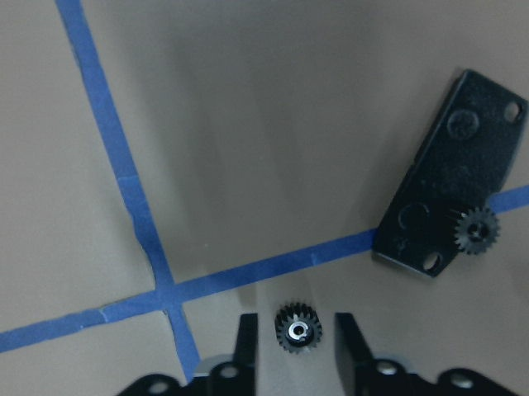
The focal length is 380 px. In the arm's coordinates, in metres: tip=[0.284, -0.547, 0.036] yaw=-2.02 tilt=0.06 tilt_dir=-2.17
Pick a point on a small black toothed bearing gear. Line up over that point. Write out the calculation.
Small black toothed bearing gear: pixel (298, 326)
Spot straight below the gripper: (289, 308)
Offset right in the image: about 0.005 m
Offset up in the image: about -0.010 m
Image right, in the arm's axes = (cos(yaw), sin(yaw)) = (cos(-2.02), sin(-2.02)) = (-0.434, -0.901)
Image up, in the arm's axes = (-sin(yaw), cos(yaw)) = (0.901, -0.434)
Move = offset right * image right + offset up * image up = 0.005 * (-0.434, -0.901) + (-0.010) * (0.901, -0.434) = (-0.011, 0.000) m
Target = tip + move = (0.284, -0.547) + (-0.011, 0.000) = (0.273, -0.547) m
Distance to move = sqrt((-0.011)^2 + 0.000^2) = 0.011 m
Lined up already (within 0.02 m)? 0.011 < 0.02, so yes
